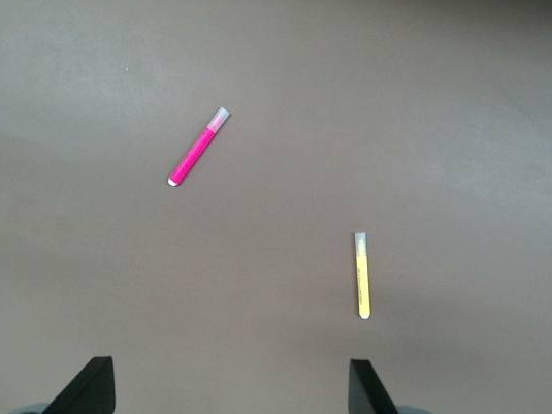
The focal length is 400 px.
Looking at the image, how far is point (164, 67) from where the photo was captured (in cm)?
57.1

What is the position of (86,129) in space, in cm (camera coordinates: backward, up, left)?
(-57.5, 11.3, 27.7)

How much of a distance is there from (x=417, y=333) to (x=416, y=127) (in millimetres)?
316

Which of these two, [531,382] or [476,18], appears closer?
[476,18]

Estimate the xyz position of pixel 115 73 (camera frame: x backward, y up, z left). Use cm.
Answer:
(-57.0, 19.0, 23.1)

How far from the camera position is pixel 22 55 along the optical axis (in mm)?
562

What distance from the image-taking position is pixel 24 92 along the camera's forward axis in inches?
22.30

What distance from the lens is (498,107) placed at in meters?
0.59

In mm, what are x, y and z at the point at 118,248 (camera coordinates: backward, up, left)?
(-592, -62, 239)

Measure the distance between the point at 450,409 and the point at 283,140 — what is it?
0.51 meters

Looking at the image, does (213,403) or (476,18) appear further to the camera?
(213,403)

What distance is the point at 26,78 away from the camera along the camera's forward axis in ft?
1.85

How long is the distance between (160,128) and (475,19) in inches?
18.68

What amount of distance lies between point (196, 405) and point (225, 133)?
0.43 metres

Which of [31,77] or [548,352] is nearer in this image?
[31,77]

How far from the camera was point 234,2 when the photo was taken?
0.57 meters

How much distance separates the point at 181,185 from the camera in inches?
23.14

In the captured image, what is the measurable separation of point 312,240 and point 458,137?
0.26m

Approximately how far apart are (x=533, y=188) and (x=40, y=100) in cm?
73.9

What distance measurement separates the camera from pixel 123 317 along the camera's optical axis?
0.60m

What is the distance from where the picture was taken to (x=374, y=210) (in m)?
0.60
